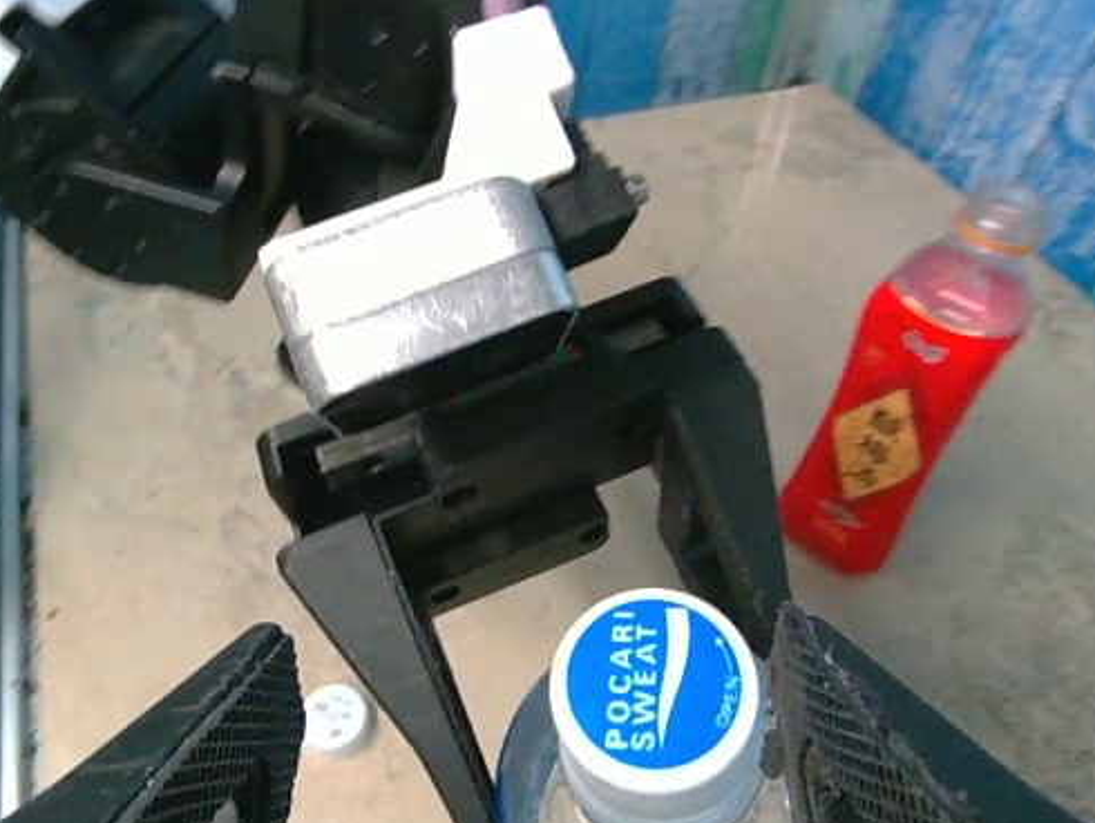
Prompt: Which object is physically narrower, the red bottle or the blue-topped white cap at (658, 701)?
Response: the blue-topped white cap

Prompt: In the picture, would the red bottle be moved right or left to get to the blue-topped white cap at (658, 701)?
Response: left

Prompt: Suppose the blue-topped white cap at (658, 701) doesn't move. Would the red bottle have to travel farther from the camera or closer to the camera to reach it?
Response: closer

